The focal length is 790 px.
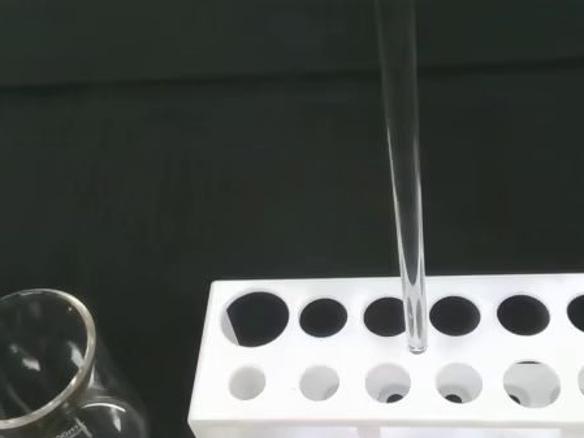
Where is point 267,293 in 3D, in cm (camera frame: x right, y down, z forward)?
(-1.1, 3.5, 36.9)

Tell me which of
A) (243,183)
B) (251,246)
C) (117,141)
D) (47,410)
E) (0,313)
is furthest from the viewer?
(117,141)

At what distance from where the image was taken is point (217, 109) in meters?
0.582

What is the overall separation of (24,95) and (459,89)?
13.00 inches

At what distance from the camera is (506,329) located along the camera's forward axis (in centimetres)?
36.2

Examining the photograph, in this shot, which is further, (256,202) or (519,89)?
(519,89)

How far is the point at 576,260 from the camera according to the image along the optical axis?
1.502 ft

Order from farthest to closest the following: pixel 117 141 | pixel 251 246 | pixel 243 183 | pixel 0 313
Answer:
pixel 117 141, pixel 243 183, pixel 251 246, pixel 0 313

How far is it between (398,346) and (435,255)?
146 mm

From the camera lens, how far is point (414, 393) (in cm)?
32.2

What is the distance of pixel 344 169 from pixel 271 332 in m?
0.140

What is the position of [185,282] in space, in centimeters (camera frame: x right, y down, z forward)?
(-6.5, 3.9, 48.5)

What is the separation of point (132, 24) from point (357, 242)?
30.2cm

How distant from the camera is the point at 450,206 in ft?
1.625

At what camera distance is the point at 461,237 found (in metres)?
0.479

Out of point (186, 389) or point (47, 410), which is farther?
point (186, 389)

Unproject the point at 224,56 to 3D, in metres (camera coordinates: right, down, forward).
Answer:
(-0.053, -0.127, 0.621)

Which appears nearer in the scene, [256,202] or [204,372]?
[204,372]

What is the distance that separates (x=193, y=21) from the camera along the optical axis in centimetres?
65.5

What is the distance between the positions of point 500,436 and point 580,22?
0.339 m

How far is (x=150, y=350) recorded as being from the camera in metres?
0.457

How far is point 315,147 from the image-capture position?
1.785ft

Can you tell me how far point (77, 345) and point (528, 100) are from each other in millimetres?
341
